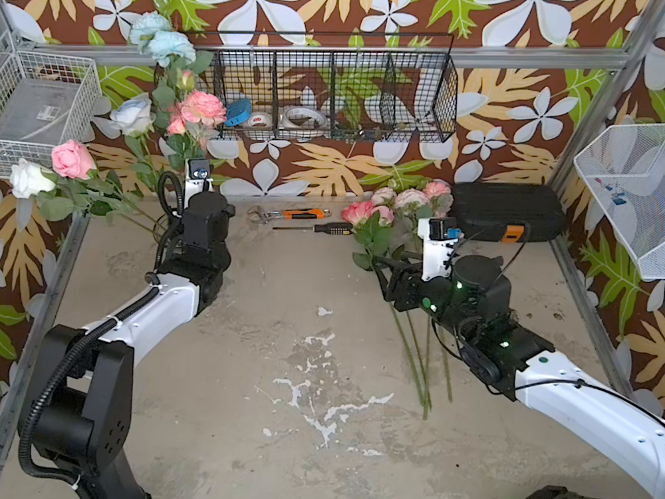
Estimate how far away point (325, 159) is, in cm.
117.8
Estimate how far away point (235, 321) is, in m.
1.019
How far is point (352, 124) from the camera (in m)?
1.109
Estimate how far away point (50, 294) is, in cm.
111.5
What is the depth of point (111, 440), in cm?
49.0
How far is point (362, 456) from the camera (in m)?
0.846
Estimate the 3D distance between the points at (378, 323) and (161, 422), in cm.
46.7
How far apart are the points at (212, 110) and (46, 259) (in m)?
0.602
